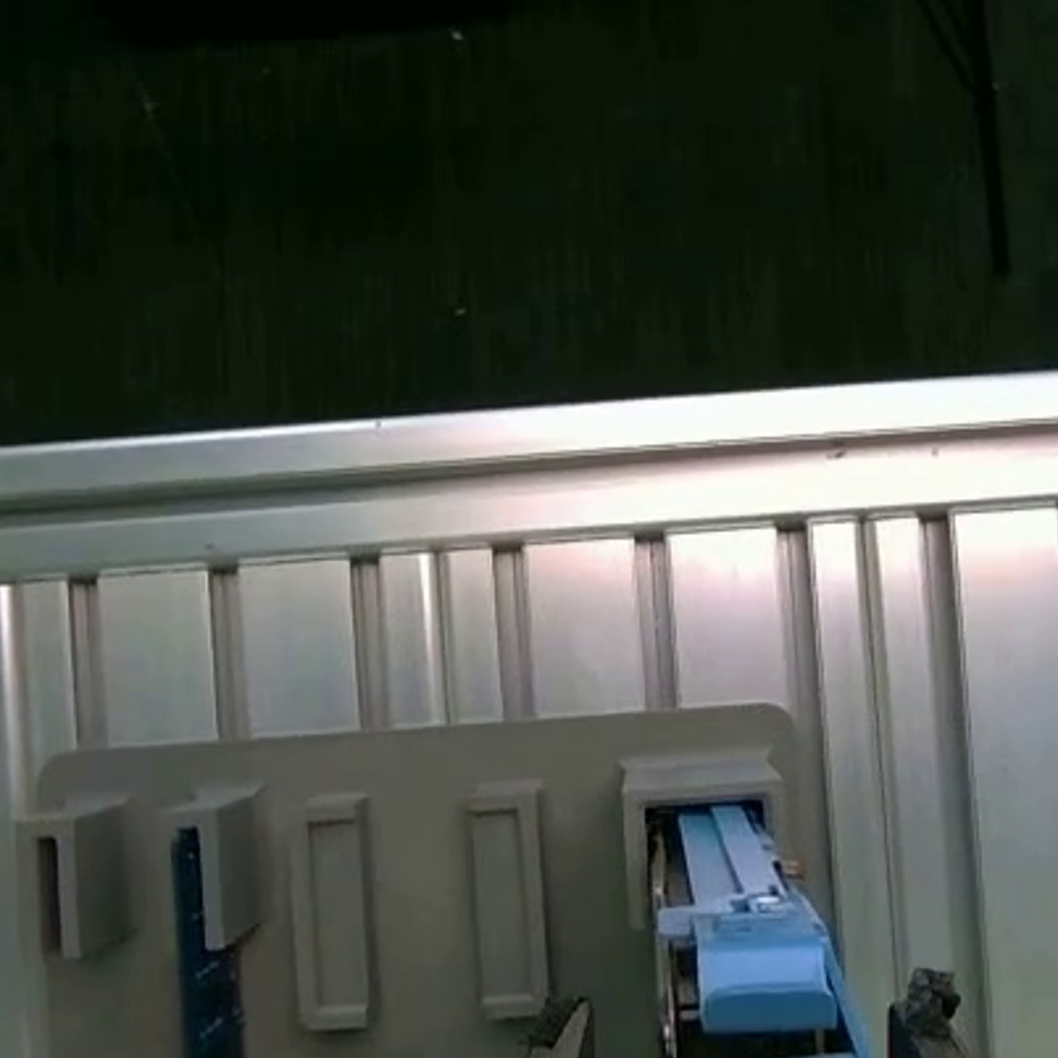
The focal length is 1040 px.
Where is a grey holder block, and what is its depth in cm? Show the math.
Location: (503, 811)
Endpoints: (503, 782), (513, 1016)
Span in the image = √((513 - 503)² + (1016 - 782)²) = 234 px
True span ≈ 6.0 cm
Distance from the camera = focal length · true span / span in the image = 1040 · 6.0 / 234 = 26.7 cm
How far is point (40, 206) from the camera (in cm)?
108.7
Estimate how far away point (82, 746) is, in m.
0.28
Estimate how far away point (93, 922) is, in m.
0.26
